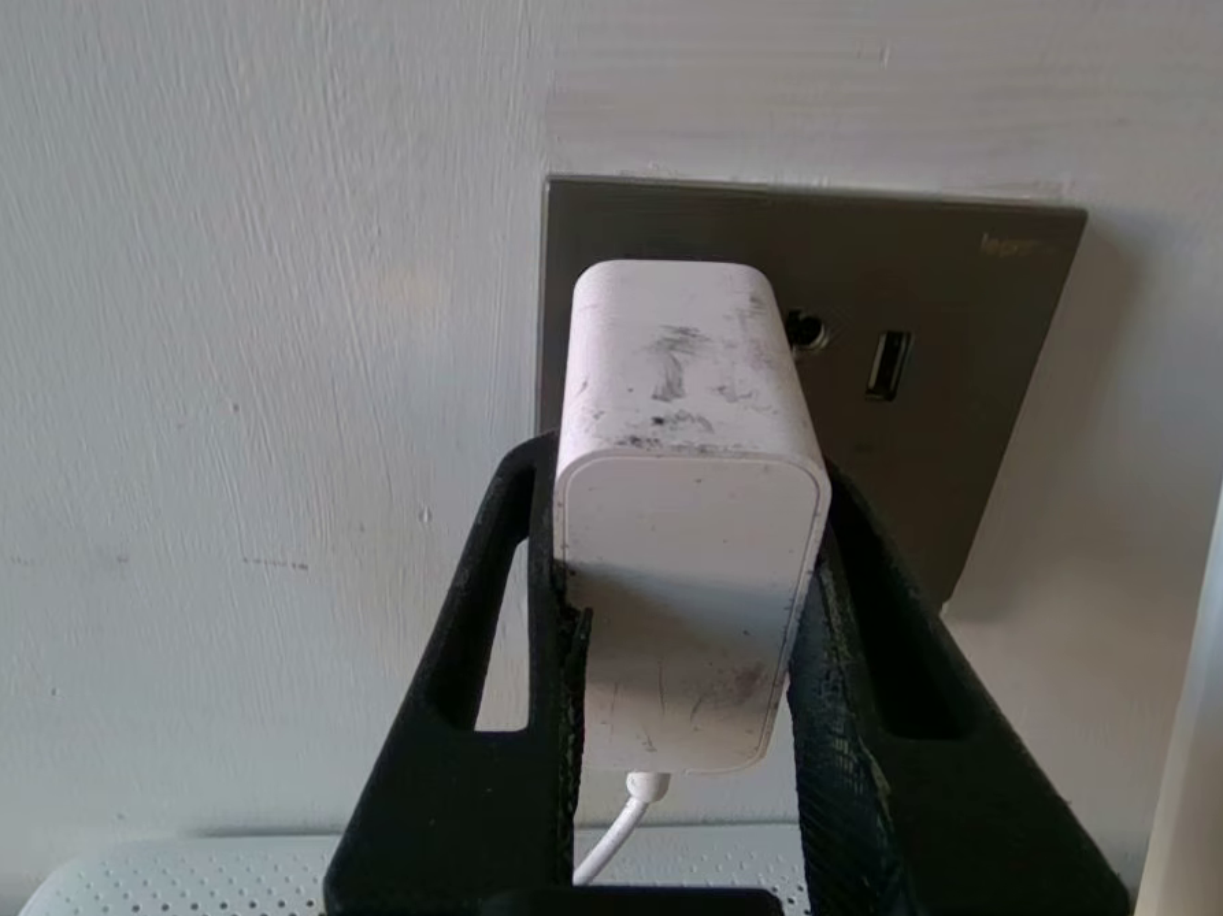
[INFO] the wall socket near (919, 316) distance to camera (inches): 5.7
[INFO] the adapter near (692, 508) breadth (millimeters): 30
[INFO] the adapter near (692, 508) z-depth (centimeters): 9.8
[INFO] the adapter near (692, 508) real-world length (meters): 0.072
